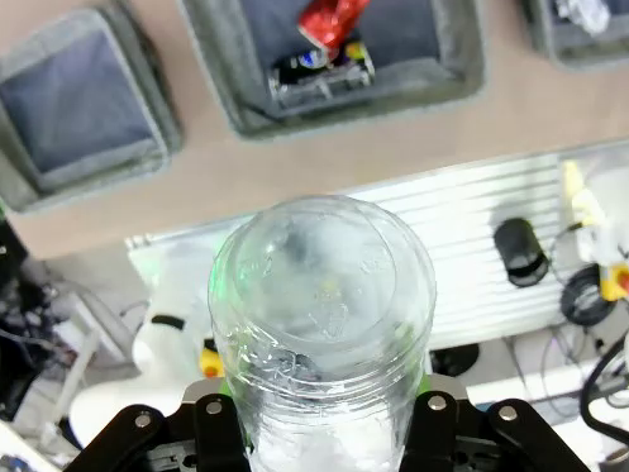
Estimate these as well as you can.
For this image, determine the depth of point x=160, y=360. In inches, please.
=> About 25.8 in.
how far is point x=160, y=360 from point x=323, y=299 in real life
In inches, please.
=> roughly 24.5 in
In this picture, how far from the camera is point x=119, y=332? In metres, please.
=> Approximately 2.168 m.
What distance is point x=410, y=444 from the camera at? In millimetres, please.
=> The camera is 101 mm from point x=410, y=444.
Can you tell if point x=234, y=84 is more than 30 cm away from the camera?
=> yes
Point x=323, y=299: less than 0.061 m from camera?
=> no
